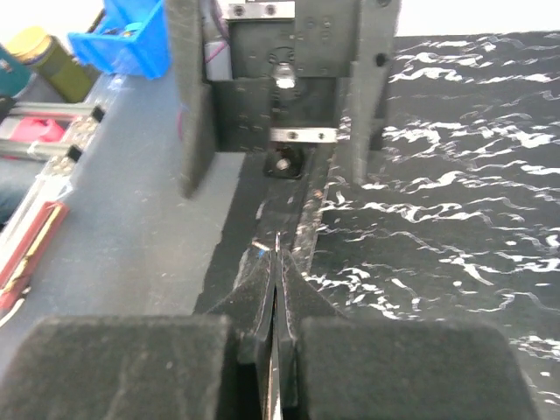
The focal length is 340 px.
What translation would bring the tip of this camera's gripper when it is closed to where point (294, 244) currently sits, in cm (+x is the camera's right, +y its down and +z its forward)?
(2.3, 2.7, 37.5)

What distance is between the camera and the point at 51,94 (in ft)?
6.350

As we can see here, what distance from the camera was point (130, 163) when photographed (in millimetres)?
681

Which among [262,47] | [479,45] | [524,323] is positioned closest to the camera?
[262,47]

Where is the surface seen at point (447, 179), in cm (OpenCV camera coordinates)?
(24.8, -5.0, 50.7)

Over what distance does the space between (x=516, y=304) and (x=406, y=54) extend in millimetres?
469

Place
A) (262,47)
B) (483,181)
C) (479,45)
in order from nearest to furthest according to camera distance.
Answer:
(262,47) < (483,181) < (479,45)

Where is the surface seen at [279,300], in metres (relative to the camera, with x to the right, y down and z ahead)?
(0.000, 0.023, 0.091)

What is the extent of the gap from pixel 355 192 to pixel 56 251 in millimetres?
546

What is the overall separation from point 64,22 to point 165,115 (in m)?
1.877

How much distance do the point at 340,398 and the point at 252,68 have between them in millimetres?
237

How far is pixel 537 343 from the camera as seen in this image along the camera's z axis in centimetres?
39.1

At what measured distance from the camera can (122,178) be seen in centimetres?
66.7

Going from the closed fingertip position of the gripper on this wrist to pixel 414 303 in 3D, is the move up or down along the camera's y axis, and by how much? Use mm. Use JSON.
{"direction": "down", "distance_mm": 96}

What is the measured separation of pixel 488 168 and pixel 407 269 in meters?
0.199

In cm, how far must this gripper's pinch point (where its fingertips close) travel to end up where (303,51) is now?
14.0

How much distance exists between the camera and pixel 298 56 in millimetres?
217

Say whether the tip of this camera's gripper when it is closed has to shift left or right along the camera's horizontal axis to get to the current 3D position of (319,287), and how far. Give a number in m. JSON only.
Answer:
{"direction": "right", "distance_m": 0.056}

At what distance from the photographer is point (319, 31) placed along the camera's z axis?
0.209m

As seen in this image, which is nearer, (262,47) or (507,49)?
(262,47)

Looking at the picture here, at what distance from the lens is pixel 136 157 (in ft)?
2.245

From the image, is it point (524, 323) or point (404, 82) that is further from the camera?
point (404, 82)

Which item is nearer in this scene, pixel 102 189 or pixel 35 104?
pixel 102 189

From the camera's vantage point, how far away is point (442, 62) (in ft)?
1.995

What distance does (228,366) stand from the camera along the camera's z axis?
38 mm

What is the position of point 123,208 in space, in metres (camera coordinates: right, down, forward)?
(-0.289, -0.009, 0.631)

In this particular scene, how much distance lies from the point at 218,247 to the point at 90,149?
0.407m
